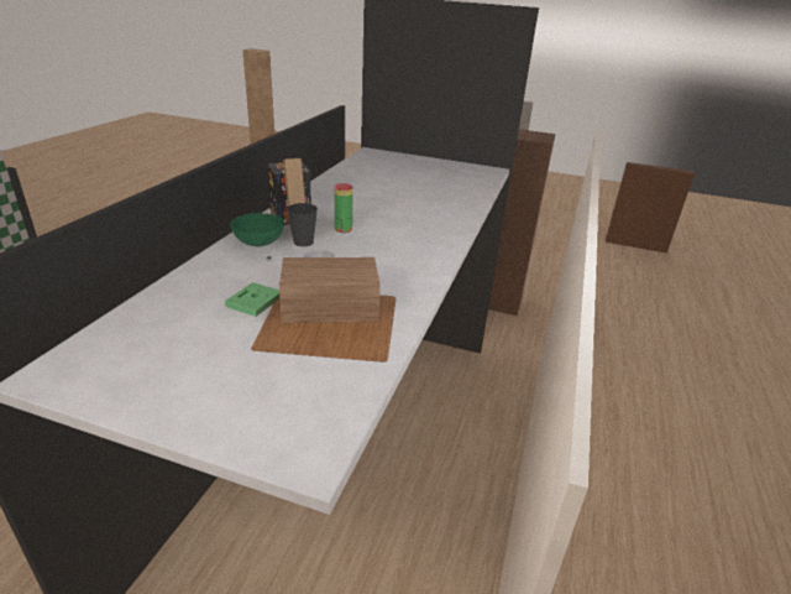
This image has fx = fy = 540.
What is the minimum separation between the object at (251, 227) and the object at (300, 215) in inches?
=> 0.6
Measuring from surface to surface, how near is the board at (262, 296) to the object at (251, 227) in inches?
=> 7.3
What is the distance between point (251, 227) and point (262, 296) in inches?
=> 14.7
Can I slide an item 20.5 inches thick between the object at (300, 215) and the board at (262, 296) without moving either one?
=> No
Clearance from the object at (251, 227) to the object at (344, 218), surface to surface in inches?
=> 5.9
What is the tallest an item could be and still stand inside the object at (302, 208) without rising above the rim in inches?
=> 3.8
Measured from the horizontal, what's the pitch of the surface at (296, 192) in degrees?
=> 76
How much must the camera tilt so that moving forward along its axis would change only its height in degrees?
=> 59
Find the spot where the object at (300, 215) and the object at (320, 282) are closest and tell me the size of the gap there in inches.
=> 9.1
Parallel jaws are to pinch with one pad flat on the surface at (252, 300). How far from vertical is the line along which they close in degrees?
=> 3
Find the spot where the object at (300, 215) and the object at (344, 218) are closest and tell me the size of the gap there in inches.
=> 3.0
